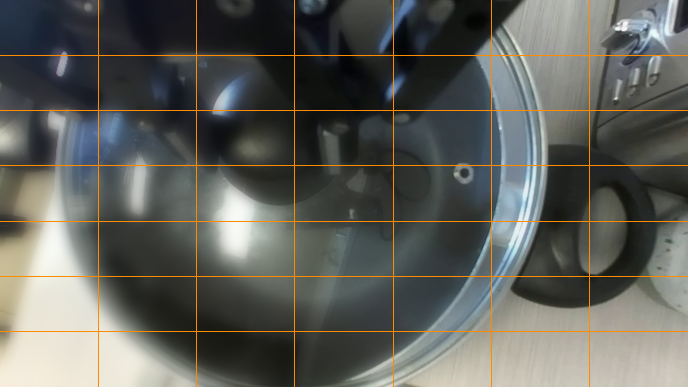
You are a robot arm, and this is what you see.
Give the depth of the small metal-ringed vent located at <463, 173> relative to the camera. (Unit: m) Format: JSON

{"answer_m": 0.206}

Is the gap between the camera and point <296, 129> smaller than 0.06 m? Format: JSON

{"answer": false}

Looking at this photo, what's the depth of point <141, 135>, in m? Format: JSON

{"answer_m": 0.212}

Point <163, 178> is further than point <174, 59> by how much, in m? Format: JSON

{"answer_m": 0.110}

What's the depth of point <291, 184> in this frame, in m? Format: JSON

{"answer_m": 0.172}

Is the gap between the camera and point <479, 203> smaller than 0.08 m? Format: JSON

{"answer": false}

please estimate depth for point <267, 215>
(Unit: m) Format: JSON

{"answer_m": 0.206}

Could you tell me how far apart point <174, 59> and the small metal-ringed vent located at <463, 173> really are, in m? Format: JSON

{"answer_m": 0.151}

